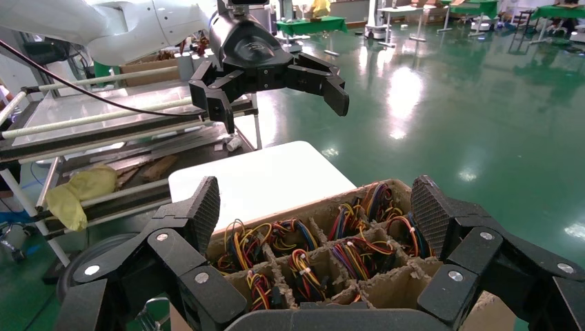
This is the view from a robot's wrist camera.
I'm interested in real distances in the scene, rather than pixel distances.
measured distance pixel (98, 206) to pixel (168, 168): 1.3 feet
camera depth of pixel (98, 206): 4.7 feet
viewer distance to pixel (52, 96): 5.4 feet
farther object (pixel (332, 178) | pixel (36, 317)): pixel (36, 317)
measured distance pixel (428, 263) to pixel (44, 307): 6.1 feet
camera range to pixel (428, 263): 1.4 feet
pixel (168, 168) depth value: 5.5 feet
